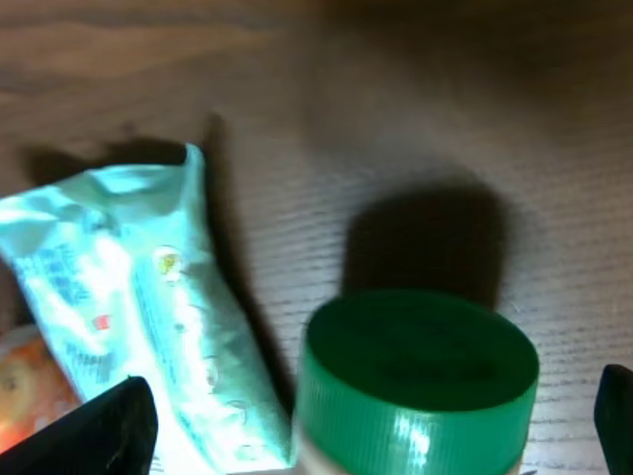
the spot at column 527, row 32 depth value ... 135 millimetres.
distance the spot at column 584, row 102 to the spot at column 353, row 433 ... 114 millimetres.
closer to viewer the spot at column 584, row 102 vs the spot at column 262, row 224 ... The spot at column 584, row 102.
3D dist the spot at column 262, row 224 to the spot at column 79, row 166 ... 69 millimetres.
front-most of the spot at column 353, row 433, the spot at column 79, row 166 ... The spot at column 353, row 433.
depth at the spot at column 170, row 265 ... 150 millimetres.
